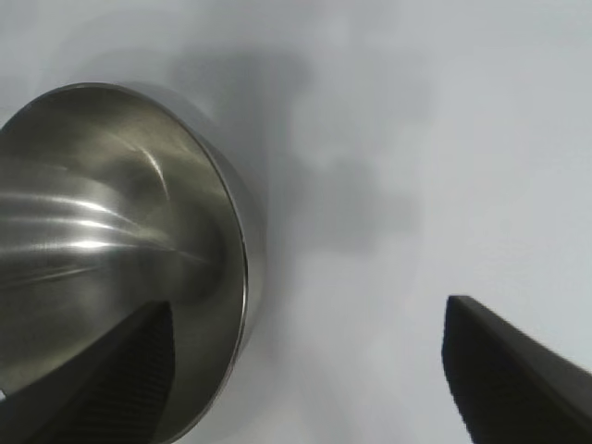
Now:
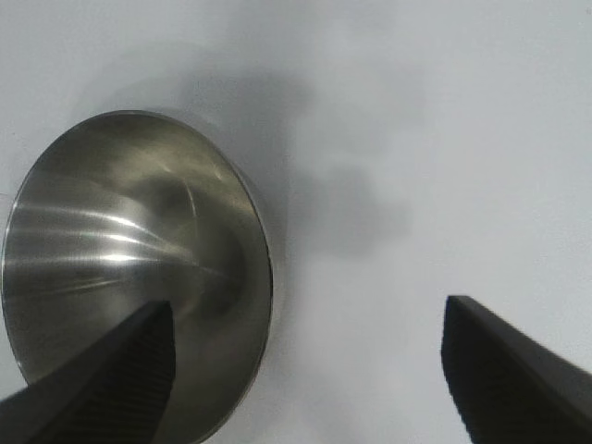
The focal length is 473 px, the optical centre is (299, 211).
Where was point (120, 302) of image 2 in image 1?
[95, 291]
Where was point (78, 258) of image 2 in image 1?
[47, 246]
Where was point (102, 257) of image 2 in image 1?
[73, 244]
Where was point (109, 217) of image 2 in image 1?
[78, 202]
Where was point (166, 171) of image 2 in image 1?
[137, 152]
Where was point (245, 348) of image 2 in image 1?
[226, 334]
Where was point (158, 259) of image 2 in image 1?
[134, 245]
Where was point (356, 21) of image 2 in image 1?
out of view
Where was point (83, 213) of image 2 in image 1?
[49, 198]
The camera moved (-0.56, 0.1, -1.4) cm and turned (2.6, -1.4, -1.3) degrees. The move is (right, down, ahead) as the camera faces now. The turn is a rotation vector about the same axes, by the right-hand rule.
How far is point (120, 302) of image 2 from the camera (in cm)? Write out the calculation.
In image 1: (95, 291)
Lens distortion: small
Without the rotation = (95, 291) rotated by (-2.6, 1.4, 1.3) degrees = (105, 308)
Shift in x = 105 - 120 = -15 px
Pixels from centre = 105 - 299 = -194 px
Depth = (focal length · move right - pixels from centre · move ahead) / shift = (473 · (-0.56) - (-194) · (-1.4)) / (-15) = (-264.88 - 271.6) / (-15) = -536.48 / (-15) = 35.8 cm
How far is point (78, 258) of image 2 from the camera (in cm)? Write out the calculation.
In image 1: (47, 246)
Lens distortion: small
Without the rotation = (47, 246) rotated by (-2.6, 1.4, 1.3) degrees = (60, 262)
Shift in x = 60 - 78 = -18 px
Pixels from centre = 60 - 299 = -239 px
Depth = (focal length · move right - pixels from centre · move ahead) / shift = (473 · (-0.56) - (-239) · (-1.4)) / (-18) = (-264.88 - 334.6) / (-18) = -599.48 / (-18) = 33.3 cm
